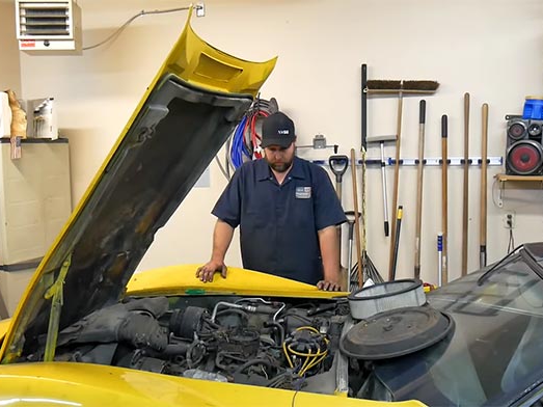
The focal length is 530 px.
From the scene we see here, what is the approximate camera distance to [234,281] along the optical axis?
2.26 m

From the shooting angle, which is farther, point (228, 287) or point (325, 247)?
point (325, 247)

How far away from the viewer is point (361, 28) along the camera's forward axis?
3.99 metres

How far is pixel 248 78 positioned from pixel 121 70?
319 centimetres

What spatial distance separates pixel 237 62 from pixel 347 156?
2.73 m

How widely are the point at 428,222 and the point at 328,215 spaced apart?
1.46 metres

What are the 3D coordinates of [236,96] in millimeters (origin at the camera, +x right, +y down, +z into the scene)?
(-97, -294, 1456)

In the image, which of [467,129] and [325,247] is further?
[467,129]

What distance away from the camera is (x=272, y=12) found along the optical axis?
13.4 feet

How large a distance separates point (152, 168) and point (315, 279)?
64.3 inches

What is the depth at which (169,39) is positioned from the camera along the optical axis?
4.29 meters

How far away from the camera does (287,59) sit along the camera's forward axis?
4.09 m

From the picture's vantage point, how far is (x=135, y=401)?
1200mm

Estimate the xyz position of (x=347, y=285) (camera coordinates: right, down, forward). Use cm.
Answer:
(54, 58, 381)

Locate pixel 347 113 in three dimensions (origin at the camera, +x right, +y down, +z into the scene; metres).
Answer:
(0.57, -0.68, 4.03)

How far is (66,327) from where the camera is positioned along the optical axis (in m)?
1.70

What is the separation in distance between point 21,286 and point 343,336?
3.03m

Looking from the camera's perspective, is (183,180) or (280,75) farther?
(280,75)

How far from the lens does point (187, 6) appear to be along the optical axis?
4.27 m

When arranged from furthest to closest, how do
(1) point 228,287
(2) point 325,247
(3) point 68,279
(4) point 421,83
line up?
(4) point 421,83
(2) point 325,247
(1) point 228,287
(3) point 68,279

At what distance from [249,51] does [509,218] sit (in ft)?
7.58

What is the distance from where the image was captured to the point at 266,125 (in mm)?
2744

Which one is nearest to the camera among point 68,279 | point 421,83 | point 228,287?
point 68,279
